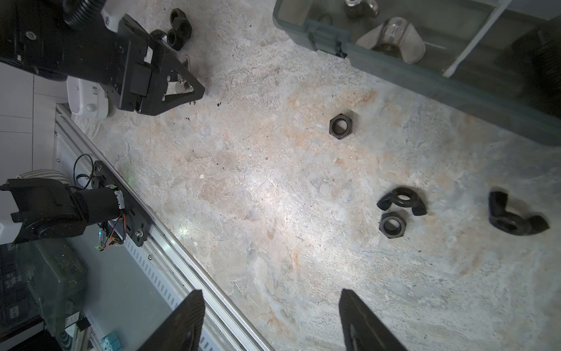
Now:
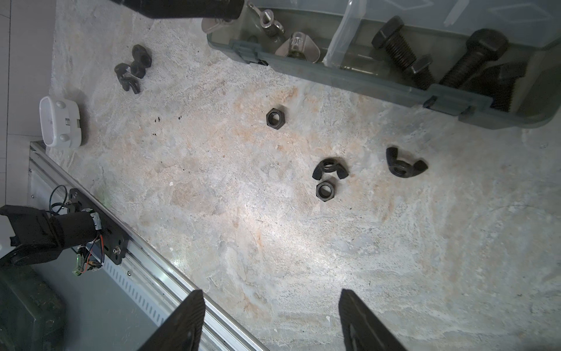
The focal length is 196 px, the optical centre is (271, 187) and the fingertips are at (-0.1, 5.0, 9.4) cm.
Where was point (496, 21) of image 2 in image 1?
out of view
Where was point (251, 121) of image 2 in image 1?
[306, 123]
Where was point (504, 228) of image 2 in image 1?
out of view
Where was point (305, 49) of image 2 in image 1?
[402, 43]
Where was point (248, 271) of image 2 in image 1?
[278, 287]
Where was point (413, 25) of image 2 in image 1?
out of view
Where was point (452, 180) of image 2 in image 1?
out of view
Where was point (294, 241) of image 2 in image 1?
[338, 269]
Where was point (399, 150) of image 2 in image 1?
[509, 196]
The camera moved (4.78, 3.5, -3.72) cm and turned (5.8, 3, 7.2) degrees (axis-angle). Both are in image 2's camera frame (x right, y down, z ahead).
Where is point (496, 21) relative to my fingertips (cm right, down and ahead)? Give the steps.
In image 1: out of view, so can't triangulate
Depth by eye: about 15.0 cm
Right of the camera: about 17.1 cm
Down from the camera: about -11.9 cm
From the fingertips = (right, down, depth) - fingertips = (17.1, -11.9, 15.0) - (-0.1, 5.0, 9.4) = (17.2, -16.9, 5.6) cm
Is that point where the fingertips would close? no
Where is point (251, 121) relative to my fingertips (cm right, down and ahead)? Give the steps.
In image 1: (306, 123)
Lens distortion: small
Corrected for the turn = (306, 123) rotated by (-5.8, -3, -7.2) degrees = (288, 142)
Disparity in x = 288 - 251 = 37 px
Pixels from centre = 288 - 271 = 17 px
Depth = (focal length * move right - pixels from centre * move ahead) / disparity = (196 * 4.78 - 17 * (-3.72)) / 37 = (936.88 - (-63.24)) / 37 = 1000.12 / 37 = 27.0 cm
Right of the camera: about -2.9 cm
Down from the camera: about -8.5 cm
From the fingertips = (right, down, depth) - fingertips = (-2.9, -8.5, 27.0) - (-0.1, 5.0, 9.4) = (-2.8, -13.5, 17.6) cm
Is that point where the fingertips would close? no
